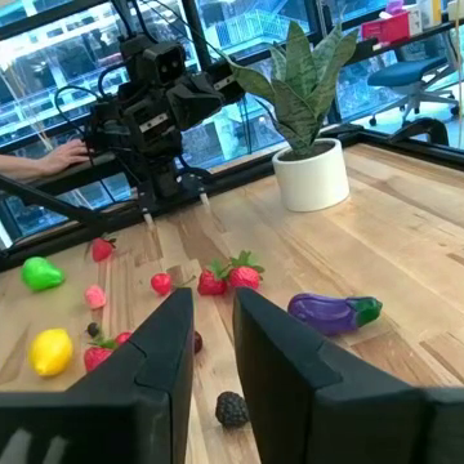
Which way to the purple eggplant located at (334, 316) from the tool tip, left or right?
Right!
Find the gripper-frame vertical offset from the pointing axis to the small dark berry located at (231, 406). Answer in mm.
In the gripper frame, the vertical correction needed to align with the small dark berry located at (231, 406) is 165 mm down.
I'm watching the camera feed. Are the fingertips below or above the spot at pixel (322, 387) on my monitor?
In the photo, the fingertips are above the spot at pixel (322, 387).
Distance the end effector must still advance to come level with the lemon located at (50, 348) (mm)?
I'd say 260 mm.
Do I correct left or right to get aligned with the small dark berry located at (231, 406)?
It's right for the small dark berry located at (231, 406).
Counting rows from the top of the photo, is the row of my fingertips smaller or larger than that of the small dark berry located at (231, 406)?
The row number is smaller for the fingertips.
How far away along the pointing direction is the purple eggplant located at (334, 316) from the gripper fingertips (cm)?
Roughly 19.5 cm.
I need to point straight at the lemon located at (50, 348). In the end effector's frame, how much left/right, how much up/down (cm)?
The sideways and vertical offset from the gripper's axis to the lemon located at (50, 348) is 14.1 cm to the left and 20.2 cm down.
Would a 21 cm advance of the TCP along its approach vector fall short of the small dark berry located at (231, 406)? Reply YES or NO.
NO
